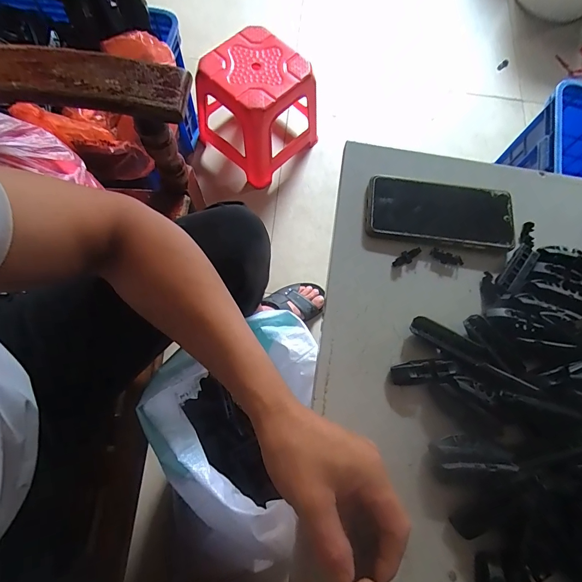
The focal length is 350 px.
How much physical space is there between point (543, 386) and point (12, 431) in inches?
21.06

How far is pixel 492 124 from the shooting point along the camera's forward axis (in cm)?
113.7

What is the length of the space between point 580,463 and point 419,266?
0.228 meters

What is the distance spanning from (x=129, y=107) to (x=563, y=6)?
1560 mm

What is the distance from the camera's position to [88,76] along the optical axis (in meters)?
0.483

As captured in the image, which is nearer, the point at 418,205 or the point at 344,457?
the point at 344,457

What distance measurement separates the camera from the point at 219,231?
435mm

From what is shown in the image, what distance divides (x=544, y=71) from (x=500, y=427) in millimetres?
1404

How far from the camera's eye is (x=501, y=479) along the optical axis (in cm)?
30.2

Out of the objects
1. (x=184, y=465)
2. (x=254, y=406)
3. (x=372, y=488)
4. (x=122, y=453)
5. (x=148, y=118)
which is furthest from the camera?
(x=122, y=453)

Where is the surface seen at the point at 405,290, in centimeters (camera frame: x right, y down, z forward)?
(12.4, -0.1, 37.9)

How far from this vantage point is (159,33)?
0.836m

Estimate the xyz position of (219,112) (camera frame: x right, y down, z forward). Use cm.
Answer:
(-22.0, -54.7, 107.5)

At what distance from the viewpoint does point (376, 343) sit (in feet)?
1.182

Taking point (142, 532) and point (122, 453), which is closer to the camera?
point (122, 453)

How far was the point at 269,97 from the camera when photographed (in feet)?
2.661

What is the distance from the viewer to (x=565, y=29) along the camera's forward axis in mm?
1246

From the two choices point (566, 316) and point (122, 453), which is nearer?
point (566, 316)

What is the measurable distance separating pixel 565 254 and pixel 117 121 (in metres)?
0.803

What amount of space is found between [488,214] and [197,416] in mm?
587

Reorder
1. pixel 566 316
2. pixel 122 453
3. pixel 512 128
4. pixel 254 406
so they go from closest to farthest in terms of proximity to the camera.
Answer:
pixel 254 406, pixel 566 316, pixel 122 453, pixel 512 128

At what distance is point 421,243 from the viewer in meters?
0.387

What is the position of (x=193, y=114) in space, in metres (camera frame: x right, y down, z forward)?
(-0.277, -0.500, 0.994)
